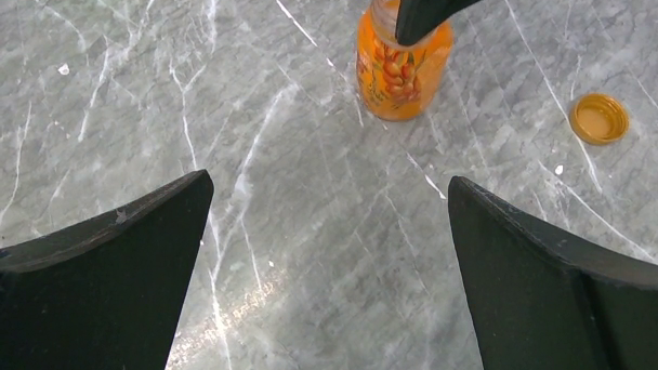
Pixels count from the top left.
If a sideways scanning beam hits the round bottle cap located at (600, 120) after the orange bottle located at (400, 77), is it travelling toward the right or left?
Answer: Right.
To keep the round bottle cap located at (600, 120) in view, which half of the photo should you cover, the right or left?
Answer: Left.
